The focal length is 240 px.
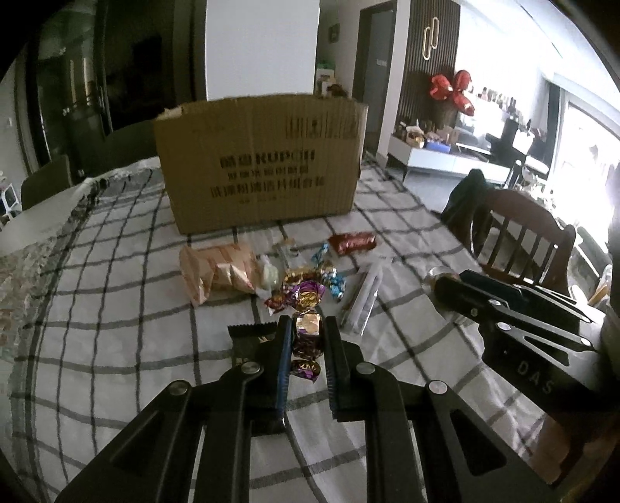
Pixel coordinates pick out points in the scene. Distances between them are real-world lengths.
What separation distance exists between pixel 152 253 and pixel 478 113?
340.7cm

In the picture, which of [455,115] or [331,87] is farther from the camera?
[331,87]

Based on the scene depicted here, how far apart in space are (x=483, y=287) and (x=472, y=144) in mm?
3313

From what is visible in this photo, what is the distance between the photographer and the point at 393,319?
8.19 inches

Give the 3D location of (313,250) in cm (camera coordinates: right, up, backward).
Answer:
(0.7, 1.4, -26.7)

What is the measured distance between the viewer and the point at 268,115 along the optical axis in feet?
0.650

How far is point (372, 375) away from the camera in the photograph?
0.069 m

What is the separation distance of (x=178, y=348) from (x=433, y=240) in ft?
1.072

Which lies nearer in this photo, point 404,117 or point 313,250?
point 313,250

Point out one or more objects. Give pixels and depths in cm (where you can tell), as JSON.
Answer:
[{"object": "long clear stick pack", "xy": [364, 298]}, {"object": "red packet", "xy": [353, 242], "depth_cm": 25.8}, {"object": "open cardboard box", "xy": [260, 166], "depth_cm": 23.7}, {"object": "checked tablecloth", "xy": [116, 302], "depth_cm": 19.7}, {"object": "pink-gold bag", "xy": [217, 273], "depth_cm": 19.6}, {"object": "black wrapper", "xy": [248, 341], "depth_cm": 17.8}]

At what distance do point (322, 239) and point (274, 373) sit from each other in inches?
8.74

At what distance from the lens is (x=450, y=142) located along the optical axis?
1953mm

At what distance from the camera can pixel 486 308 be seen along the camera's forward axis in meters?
0.096

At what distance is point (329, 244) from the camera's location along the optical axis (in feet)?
0.907

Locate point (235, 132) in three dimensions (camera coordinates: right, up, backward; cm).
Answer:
(-7.1, 12.9, -20.2)

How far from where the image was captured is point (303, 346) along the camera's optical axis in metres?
0.109

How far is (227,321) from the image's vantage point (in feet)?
0.646

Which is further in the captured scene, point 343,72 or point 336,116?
point 343,72
